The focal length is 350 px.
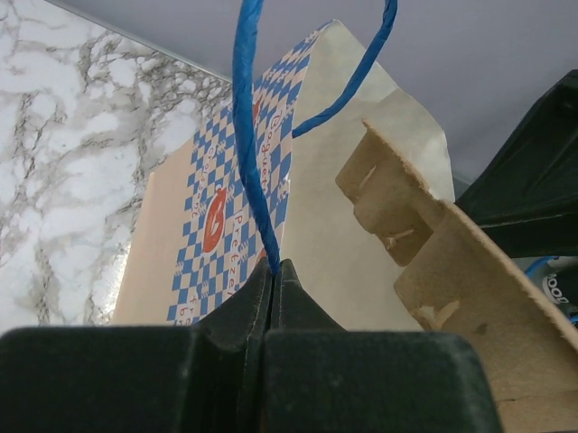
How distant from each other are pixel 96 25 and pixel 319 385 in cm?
67.8

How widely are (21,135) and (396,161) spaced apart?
0.465m

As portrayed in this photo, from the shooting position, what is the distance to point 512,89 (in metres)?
0.613

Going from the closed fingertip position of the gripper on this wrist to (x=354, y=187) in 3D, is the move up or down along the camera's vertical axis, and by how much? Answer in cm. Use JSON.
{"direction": "up", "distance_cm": 4.0}

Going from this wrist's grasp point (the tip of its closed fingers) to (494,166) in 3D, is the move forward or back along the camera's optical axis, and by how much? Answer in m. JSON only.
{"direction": "forward", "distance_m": 0.024}

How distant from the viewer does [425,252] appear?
0.155 meters

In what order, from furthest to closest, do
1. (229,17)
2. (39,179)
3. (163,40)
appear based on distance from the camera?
1. (163,40)
2. (229,17)
3. (39,179)

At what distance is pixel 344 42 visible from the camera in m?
0.228

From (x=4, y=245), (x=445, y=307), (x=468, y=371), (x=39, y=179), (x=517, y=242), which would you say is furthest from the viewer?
(x=39, y=179)

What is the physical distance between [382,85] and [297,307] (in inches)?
8.93

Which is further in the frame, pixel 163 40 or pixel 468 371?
pixel 163 40

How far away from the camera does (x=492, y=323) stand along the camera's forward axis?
119 mm

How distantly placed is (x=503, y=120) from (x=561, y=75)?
111 mm

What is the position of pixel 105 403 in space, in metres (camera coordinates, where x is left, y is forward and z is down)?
(0.016, 0.030, 0.016)

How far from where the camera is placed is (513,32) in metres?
0.530

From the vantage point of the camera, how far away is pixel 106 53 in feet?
1.742

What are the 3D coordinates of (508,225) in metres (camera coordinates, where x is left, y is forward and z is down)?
(-0.113, 0.182, 0.003)

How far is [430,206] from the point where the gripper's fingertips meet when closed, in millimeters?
78

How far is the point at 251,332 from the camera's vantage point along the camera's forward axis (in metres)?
0.074

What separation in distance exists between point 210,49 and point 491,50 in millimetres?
467

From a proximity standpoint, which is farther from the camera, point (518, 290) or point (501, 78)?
point (501, 78)

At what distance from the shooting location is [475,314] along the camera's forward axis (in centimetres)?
12.6

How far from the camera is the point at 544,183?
0.155 meters

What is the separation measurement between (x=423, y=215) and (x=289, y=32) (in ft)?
1.674

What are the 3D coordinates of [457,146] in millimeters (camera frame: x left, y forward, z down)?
(-351, 744, -157)

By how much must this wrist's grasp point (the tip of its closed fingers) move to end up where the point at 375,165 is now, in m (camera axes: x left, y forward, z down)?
(-0.054, 0.054, -0.050)

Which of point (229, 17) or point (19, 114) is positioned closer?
point (19, 114)
